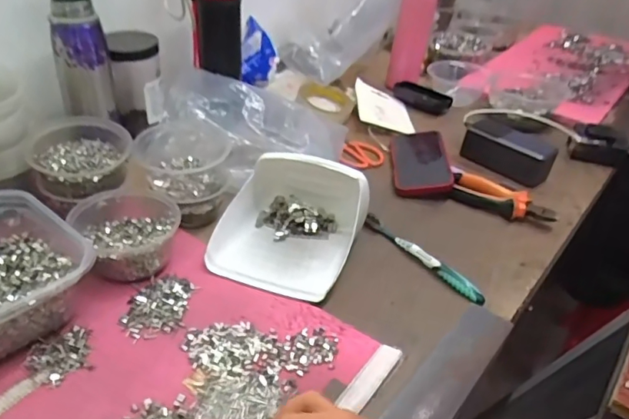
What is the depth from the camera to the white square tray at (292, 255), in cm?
60.1
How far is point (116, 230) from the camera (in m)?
0.56
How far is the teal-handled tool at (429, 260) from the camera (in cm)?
62.0
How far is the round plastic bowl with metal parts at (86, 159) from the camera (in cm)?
61.1
